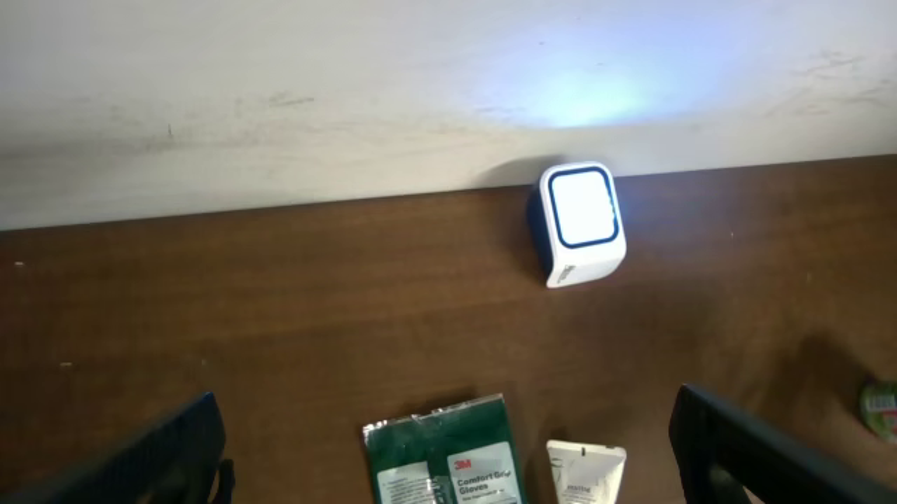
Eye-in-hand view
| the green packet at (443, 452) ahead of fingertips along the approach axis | 23.8 centimetres. |
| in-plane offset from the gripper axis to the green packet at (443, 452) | Left 0.8 centimetres and down 29.2 centimetres. |
